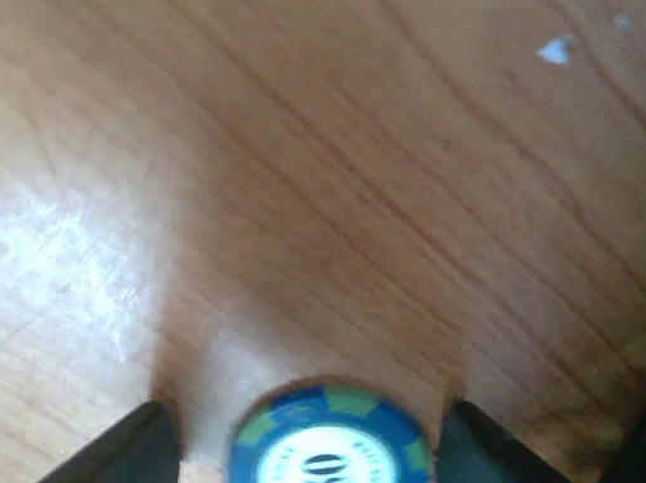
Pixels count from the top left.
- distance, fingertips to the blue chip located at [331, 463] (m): 0.008
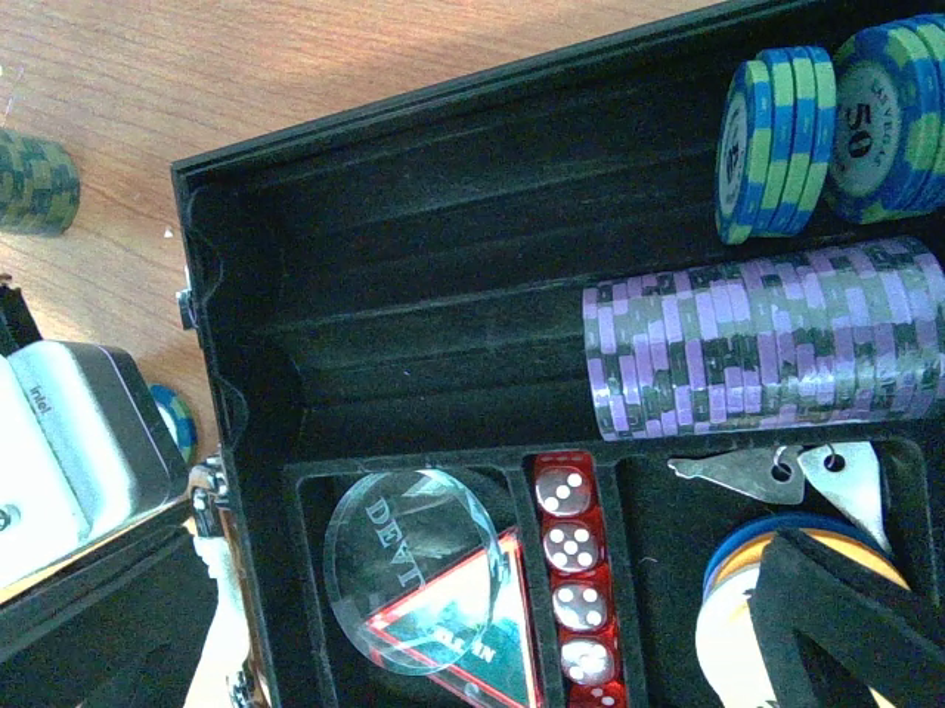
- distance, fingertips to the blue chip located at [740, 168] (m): 0.098
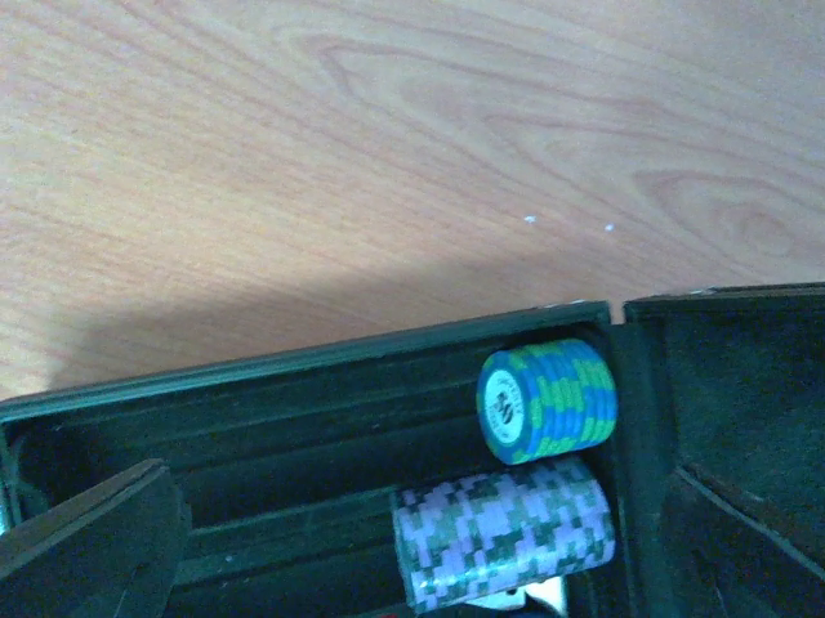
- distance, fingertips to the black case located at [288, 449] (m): 0.105
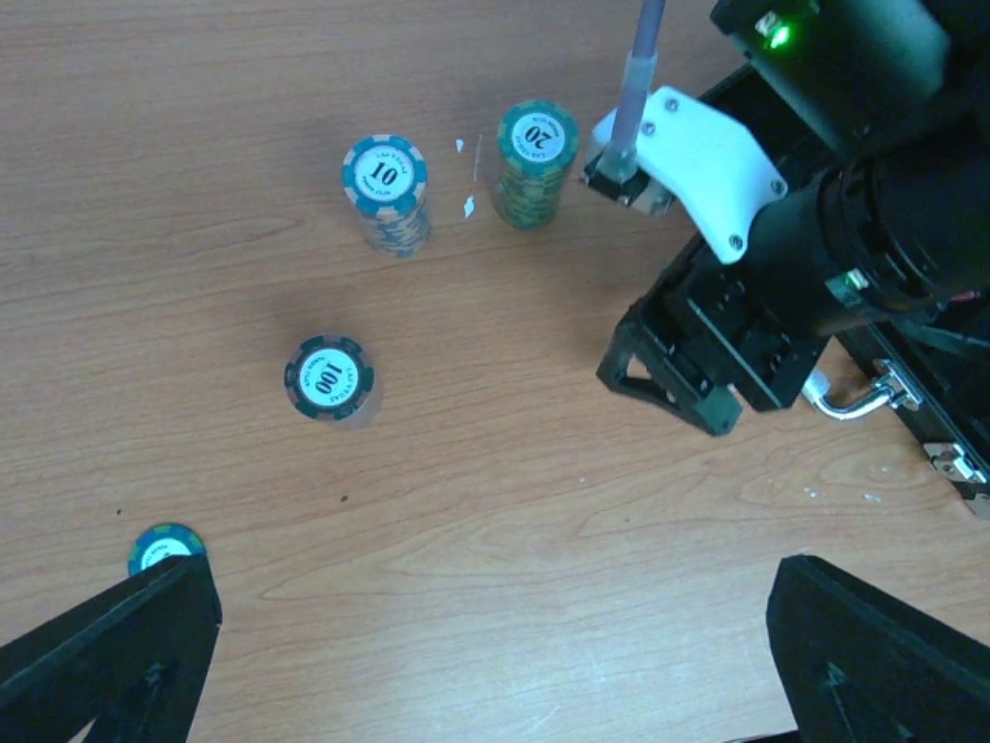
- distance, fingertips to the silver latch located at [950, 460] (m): 0.345
